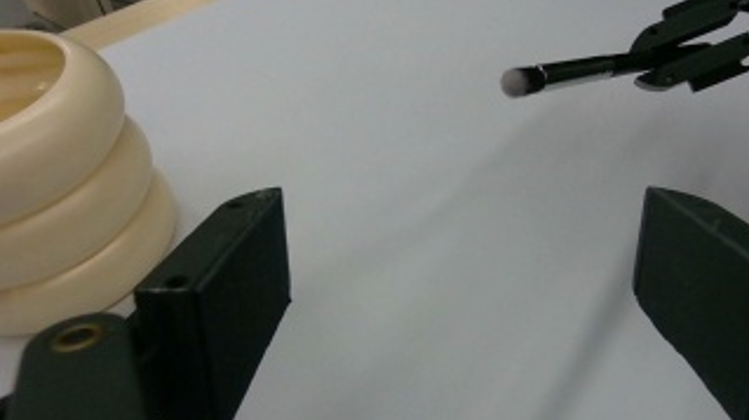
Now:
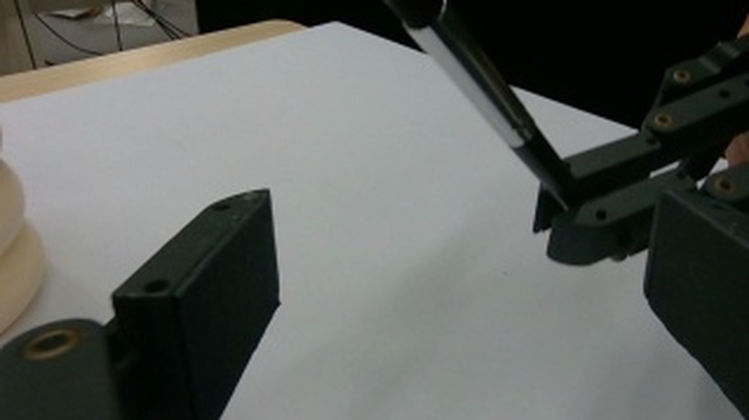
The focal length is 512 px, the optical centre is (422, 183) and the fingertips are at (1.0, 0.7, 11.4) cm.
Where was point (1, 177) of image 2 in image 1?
[129, 132]
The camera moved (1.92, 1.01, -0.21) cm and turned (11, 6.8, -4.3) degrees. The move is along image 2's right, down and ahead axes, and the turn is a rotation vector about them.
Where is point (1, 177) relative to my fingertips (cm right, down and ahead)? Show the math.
Same point in image 1: (129, 132)
Lens distortion: small
Corrected for the turn = (129, 132) rotated by (-11, -6.8, 4.3) degrees = (45, 205)
Disparity in x = 45 - 1 = 44 px
Pixels from centre = 45 - 422 = -377 px
Depth = (focal length · move right - pixels from centre · move ahead) / disparity = (512 · 1.92 - (-377) · (-0.21)) / 44 = (983.04 - 79.17) / 44 = 903.87 / 44 = 20.5 cm
Right of the camera ≈ -17.1 cm
Down from the camera ≈ -0.3 cm
Offset = (right, down, depth) - fingertips = (-17.1, -0.3, 20.5) - (1.0, 0.7, 11.4) = (-18.1, -1.0, 9.1) cm
If I closed now, would that point be between the fingertips? no
